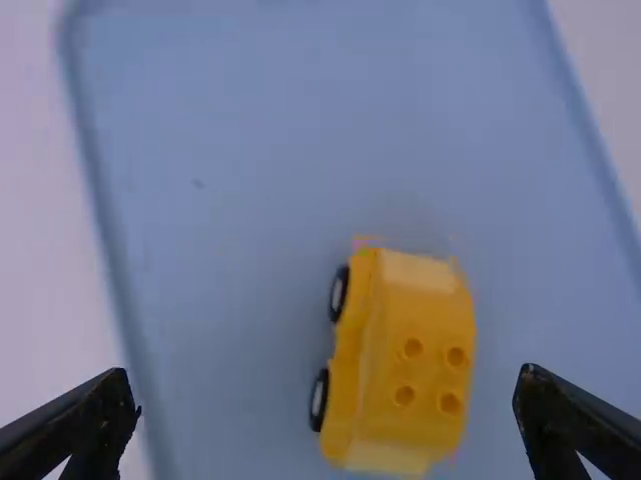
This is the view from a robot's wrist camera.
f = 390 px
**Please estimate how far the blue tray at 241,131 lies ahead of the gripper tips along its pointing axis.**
14 centimeters in the pointing direction.

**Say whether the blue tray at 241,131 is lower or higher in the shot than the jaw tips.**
The blue tray at 241,131 is higher in the shot.

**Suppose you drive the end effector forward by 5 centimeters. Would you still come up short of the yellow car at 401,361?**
no

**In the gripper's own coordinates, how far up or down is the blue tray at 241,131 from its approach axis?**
You'd move 4 centimeters up.

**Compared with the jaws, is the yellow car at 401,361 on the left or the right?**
I'm going with right.

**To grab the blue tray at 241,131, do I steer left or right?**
That's left.

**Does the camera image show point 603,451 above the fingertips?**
No.

